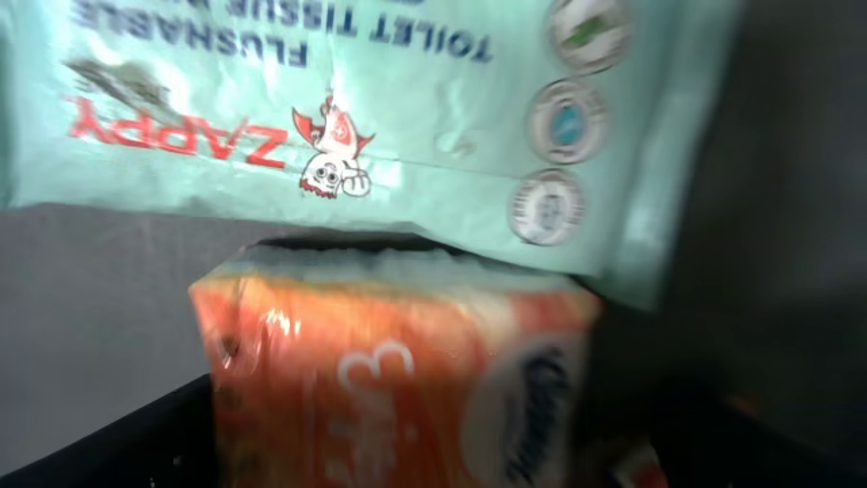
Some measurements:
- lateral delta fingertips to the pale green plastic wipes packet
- Right by 0.9 cm
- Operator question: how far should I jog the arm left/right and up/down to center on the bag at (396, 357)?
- Left by 0.6 cm, up by 2.2 cm
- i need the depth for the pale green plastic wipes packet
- About 7.4 cm
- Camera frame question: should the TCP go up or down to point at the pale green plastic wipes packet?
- Up
